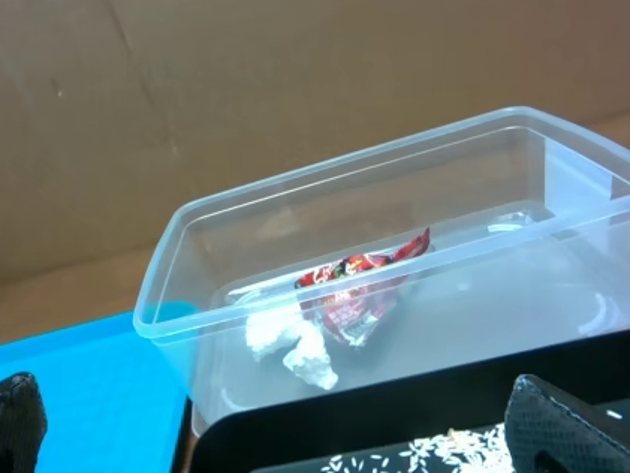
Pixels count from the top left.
Work out how far the surface at [57, 294] is from the camera's viewpoint. Tell me briefly.
=> Looks like 59.5 cm.
Which has the larger depth value, the surface at [353, 325] or the surface at [591, 56]? Tell me briefly.
=> The surface at [591, 56], I'd say.
From the camera, how far is the surface at [124, 150]? Answer in a sentence.
=> Its depth is about 58.4 cm.
What's the camera's distance to the surface at [430, 463]? Tell me briefly.
=> Depth: 27.6 cm.
Could you figure out which of the surface at [326, 23] and the surface at [421, 282] is farther away? Tell me briefly.
=> the surface at [326, 23]
